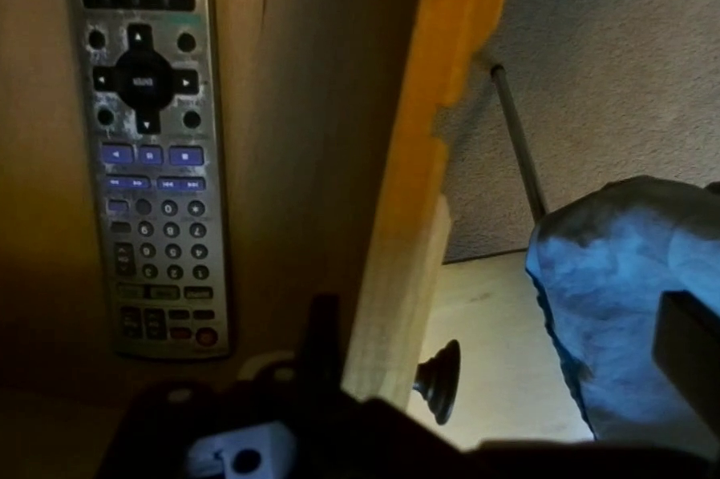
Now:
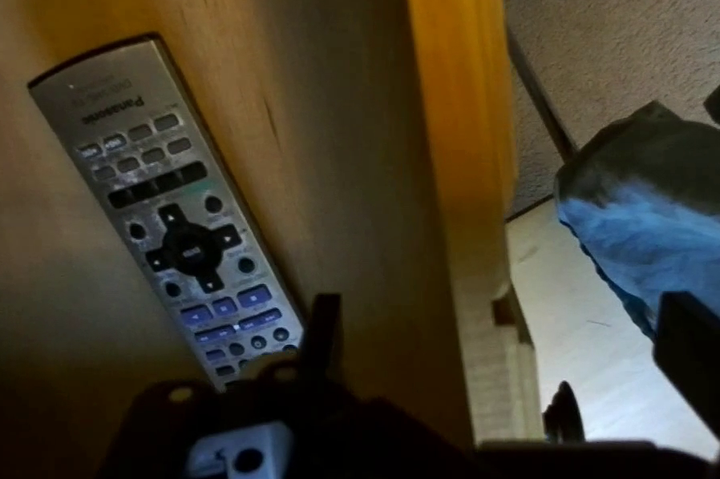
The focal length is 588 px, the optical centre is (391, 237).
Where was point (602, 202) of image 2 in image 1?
[587, 240]
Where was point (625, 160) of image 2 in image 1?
[630, 193]
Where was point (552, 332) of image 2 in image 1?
[475, 384]
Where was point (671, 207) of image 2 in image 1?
[668, 236]
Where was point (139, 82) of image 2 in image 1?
out of view
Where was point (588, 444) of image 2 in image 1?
on the gripper
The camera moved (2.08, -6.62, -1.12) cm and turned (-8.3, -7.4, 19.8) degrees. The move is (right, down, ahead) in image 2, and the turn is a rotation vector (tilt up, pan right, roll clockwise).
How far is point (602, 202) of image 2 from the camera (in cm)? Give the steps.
In image 1: (587, 240)
Lens distortion: small
Without the rotation = (587, 240) rotated by (8.3, 7.4, -19.8) degrees = (652, 68)
Shift in y = 68 - 202 = -134 px
Pixels from centre = 68 - 237 = -169 px
Depth = (focal length × move down - pixels from centre × move ahead) / shift = (588 × (-6.62) - (-169) × (-1.12)) / (-134) = (-3892.56 - 189.28) / (-134) = -4081.84 / (-134) = 30.5 cm
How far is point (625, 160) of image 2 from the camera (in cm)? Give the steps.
In image 1: (630, 193)
Lens distortion: small
Without the rotation = (630, 193) rotated by (8.3, 7.4, -19.8) degrees = (684, 1)
Shift in y = 1 - 160 = -159 px
Pixels from centre = 1 - 237 = -236 px
Depth = (focal length × move down - pixels from centre × move ahead) / shift = (588 × (-6.62) - (-236) × (-1.12)) / (-159) = (-3892.56 - 264.32) / (-159) = -4156.88 / (-159) = 26.1 cm
